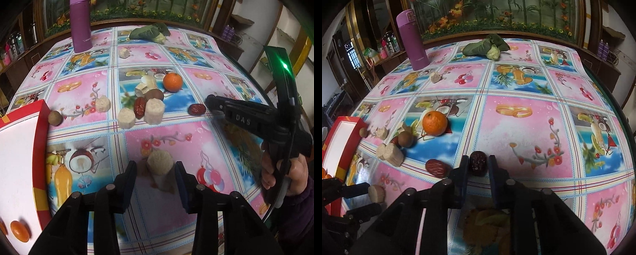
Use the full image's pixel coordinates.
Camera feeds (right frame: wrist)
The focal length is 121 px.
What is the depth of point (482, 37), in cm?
88.8
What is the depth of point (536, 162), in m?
0.120
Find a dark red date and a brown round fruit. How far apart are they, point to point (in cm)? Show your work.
Dark red date: at (478, 163), depth ≈ 11.7 cm
Brown round fruit: at (406, 139), depth ≈ 13.8 cm
Offset in the image plane ≈ 9.6 cm
Depth offset = 13.8 - 11.7 = 2.1 cm
Distance = √(offset in the image plane² + depth offset²) = √(9.6² + 2.1²) = 9.8 cm
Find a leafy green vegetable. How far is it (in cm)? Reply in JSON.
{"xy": [485, 47], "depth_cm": 27.7}
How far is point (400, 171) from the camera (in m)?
0.130
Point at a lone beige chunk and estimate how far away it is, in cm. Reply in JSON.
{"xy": [436, 77], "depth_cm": 24.3}
